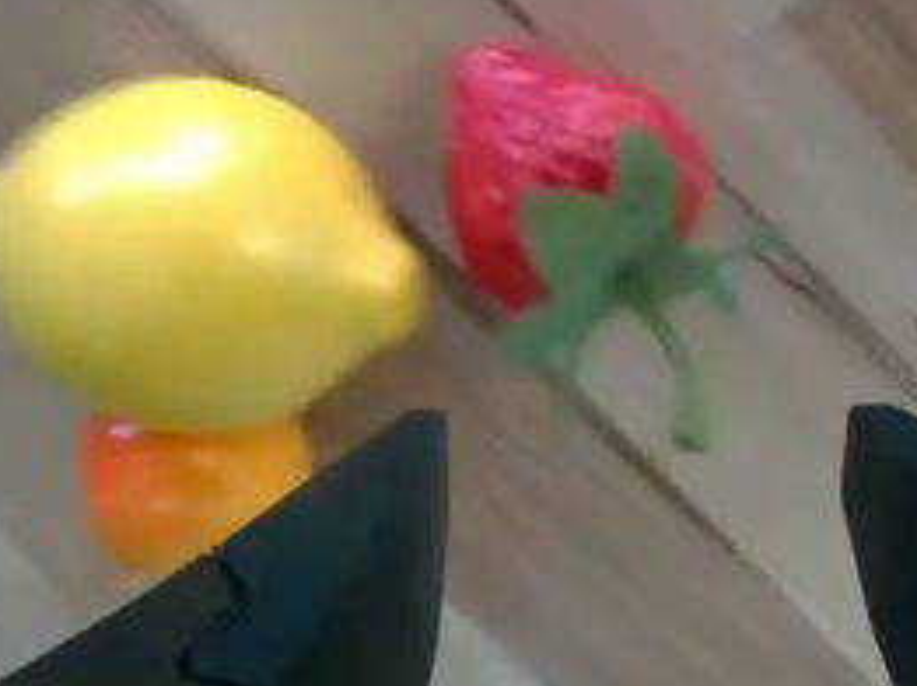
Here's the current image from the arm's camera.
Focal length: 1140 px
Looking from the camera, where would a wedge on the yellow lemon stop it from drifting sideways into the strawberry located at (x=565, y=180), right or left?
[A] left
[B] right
[B]
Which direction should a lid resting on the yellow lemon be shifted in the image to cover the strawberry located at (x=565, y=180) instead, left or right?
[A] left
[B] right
[B]
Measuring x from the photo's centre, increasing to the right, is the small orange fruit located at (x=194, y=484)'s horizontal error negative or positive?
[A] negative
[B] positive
[A]
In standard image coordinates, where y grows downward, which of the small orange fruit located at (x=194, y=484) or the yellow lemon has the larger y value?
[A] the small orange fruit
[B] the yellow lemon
[A]
